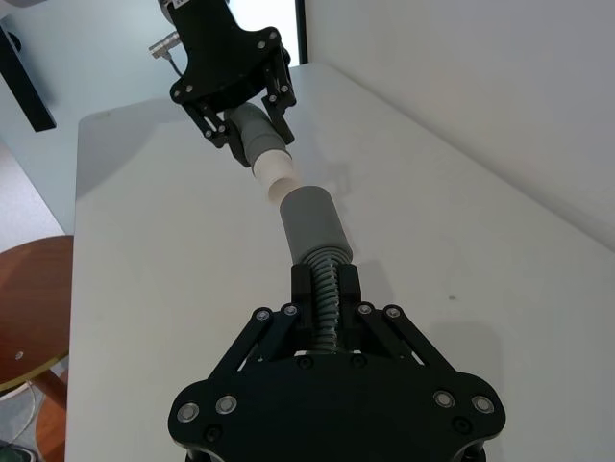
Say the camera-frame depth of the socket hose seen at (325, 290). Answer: 16.7 centimetres
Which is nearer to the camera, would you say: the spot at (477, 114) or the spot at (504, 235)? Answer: the spot at (504, 235)
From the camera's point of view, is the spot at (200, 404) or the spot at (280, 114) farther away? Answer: the spot at (280, 114)
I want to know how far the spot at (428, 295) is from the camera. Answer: 37.4 centimetres
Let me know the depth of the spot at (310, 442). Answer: 9.6 centimetres
